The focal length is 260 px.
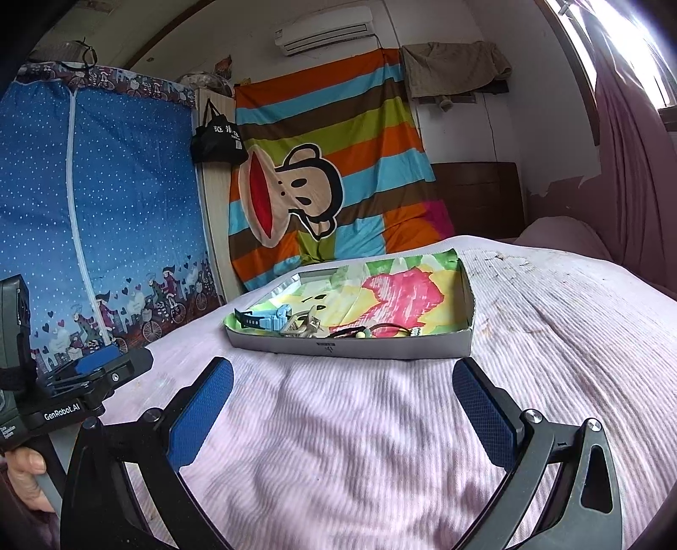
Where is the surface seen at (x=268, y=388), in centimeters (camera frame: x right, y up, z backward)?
(-8.2, -11.9, -27.6)

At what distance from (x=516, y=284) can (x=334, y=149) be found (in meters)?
1.542

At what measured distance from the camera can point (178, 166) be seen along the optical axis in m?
1.024

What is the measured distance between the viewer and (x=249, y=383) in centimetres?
28.4

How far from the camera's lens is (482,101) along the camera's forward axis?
1284 mm

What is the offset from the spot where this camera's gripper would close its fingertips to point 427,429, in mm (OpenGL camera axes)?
(69, -79, -48)

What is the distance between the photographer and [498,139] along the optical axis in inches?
52.48

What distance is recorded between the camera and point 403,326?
33.5 centimetres

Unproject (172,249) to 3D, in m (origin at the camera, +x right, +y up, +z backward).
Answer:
(-0.765, 0.163, -0.998)

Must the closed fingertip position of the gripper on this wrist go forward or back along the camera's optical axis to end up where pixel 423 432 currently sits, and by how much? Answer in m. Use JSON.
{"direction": "forward", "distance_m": 0.047}

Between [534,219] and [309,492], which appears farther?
[534,219]

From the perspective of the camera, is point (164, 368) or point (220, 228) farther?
point (220, 228)

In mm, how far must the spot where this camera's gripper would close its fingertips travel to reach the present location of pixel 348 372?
155

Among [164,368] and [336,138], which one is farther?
[336,138]

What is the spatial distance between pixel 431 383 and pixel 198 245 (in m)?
1.301

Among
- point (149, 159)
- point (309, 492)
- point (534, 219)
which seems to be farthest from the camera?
point (534, 219)

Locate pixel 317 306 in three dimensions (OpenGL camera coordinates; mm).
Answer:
(-41, -39, -463)

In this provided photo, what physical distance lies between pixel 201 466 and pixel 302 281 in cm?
44.5

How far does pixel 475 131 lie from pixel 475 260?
4.948 ft

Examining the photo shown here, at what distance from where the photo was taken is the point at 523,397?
6.49 inches

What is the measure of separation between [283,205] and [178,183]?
641mm

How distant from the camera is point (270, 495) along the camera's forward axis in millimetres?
149

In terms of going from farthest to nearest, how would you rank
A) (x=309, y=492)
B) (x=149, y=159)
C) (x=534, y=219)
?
(x=534, y=219)
(x=149, y=159)
(x=309, y=492)

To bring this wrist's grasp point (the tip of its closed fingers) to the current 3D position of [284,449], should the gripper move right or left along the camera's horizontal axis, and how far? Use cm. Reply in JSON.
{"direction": "left", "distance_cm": 5.2}

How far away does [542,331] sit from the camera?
0.225 metres

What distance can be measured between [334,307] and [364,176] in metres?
1.284

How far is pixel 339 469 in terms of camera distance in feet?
0.557
